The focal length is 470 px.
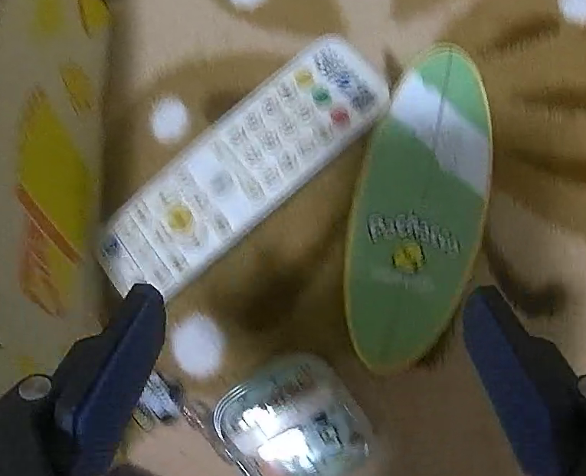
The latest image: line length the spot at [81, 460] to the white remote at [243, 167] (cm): 14
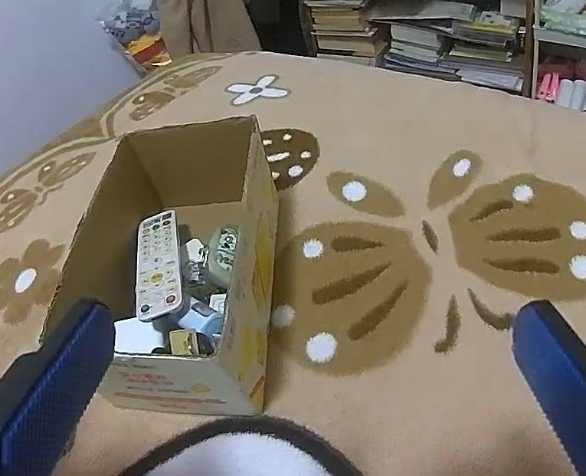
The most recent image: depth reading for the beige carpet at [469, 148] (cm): 50
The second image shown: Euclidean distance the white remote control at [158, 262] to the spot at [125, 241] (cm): 6
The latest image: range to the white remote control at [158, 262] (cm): 40
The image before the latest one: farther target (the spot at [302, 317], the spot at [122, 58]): spot at [122, 58]
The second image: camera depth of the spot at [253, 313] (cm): 35
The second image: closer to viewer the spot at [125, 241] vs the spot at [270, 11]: spot at [125, 241]
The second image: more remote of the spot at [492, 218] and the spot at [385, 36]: spot at [385, 36]
